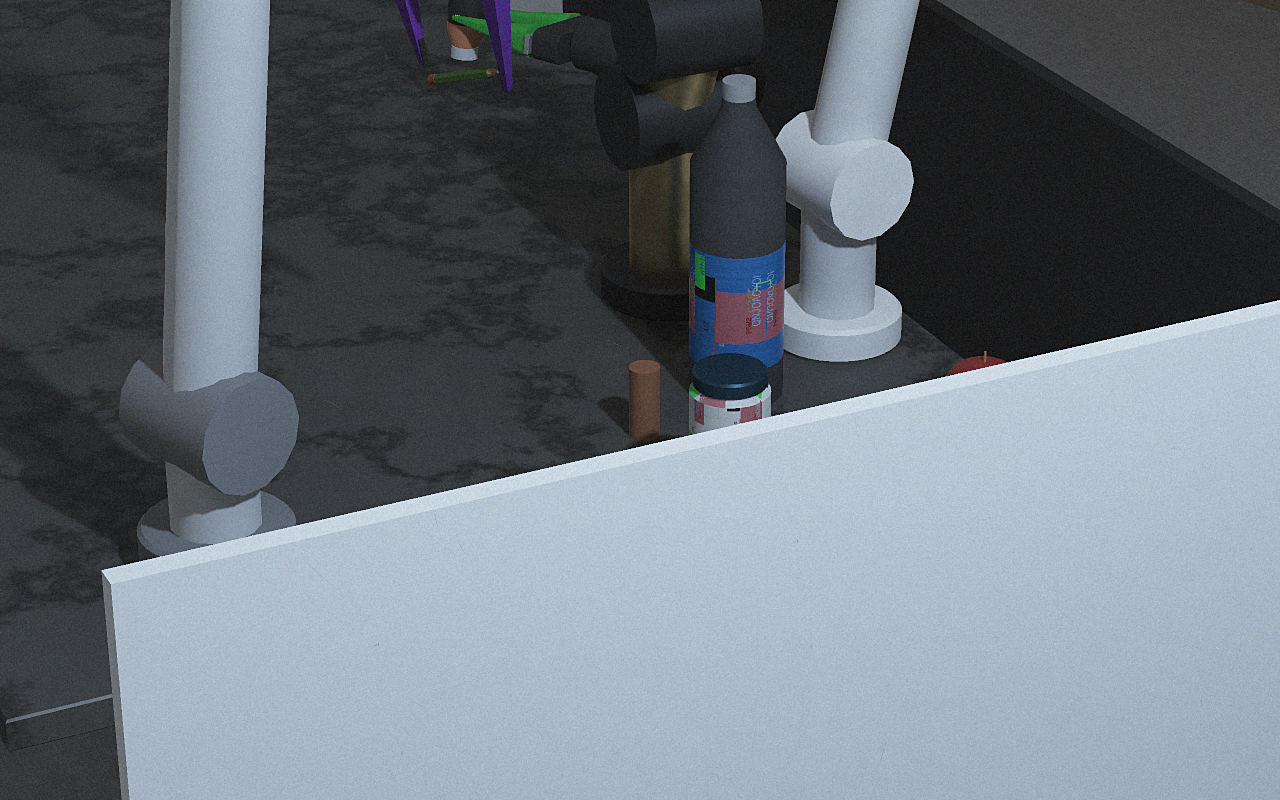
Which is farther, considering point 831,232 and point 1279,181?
point 1279,181

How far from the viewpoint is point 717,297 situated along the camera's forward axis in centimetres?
303.1

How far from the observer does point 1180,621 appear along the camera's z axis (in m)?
2.597

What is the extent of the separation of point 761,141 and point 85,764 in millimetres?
1517

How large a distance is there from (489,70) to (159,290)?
2.038 ft

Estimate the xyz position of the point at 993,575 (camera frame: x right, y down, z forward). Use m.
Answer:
(0.265, 0.132, 2.490)

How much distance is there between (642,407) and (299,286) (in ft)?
1.581

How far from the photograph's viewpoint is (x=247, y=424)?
2735mm

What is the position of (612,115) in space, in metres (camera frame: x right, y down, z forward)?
(-0.027, -0.275, 3.204)

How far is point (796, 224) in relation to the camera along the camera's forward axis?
13.269 feet

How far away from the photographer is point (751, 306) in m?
3.032

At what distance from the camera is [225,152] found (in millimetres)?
2650

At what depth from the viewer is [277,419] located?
275.8 cm

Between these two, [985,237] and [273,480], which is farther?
[985,237]

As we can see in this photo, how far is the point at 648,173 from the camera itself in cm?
321.2

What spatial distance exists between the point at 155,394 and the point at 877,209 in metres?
0.744

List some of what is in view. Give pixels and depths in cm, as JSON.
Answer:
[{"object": "cylinder", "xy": [644, 400], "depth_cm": 300.7}, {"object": "bottle", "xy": [738, 236], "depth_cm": 299.9}]

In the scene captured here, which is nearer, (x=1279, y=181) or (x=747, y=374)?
(x=747, y=374)
